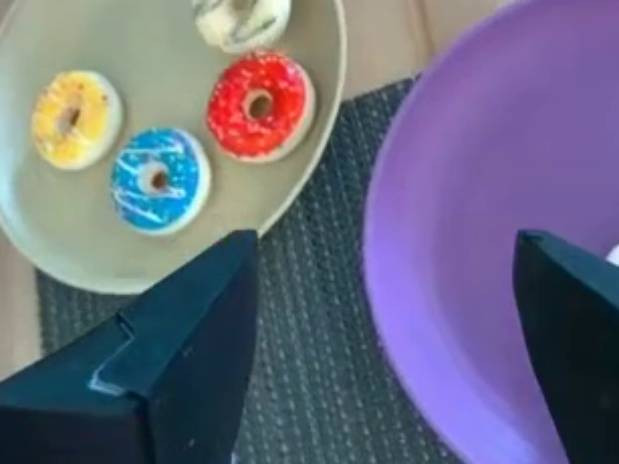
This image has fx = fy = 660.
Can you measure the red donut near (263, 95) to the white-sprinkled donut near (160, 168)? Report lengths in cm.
Best guess: 5.7 cm.
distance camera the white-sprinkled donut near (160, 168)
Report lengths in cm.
Close to 29.7 cm.
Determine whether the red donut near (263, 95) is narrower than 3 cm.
Nope.
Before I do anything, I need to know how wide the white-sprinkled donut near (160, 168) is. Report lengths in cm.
roughly 4.7 cm
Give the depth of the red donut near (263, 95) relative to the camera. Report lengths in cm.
I'd say 29.1 cm.
